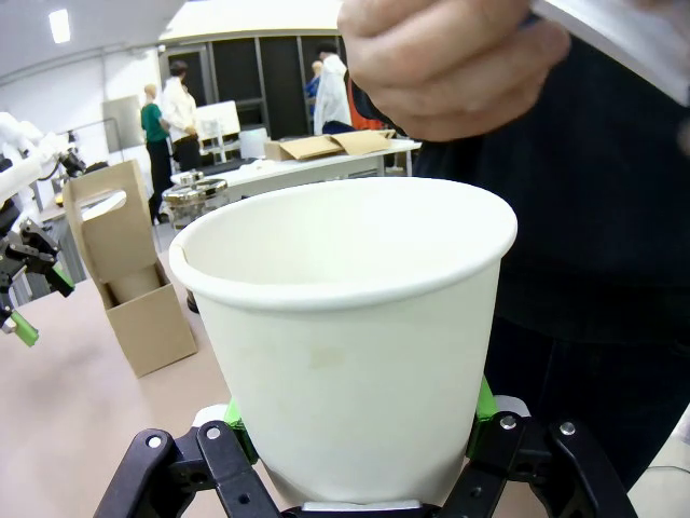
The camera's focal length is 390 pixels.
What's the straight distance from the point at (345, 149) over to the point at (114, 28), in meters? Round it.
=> About 4.1 m apart.
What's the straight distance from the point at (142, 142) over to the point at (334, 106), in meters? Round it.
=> About 3.5 m apart.
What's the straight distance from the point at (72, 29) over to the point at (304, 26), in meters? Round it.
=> About 3.9 m apart.
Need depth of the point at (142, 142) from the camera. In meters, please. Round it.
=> Its depth is about 5.2 m.
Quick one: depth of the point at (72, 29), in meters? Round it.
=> Close to 3.0 m.
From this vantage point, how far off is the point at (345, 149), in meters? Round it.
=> I'd say 1.8 m.
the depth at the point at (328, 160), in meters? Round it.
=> Somewhere near 1.7 m.
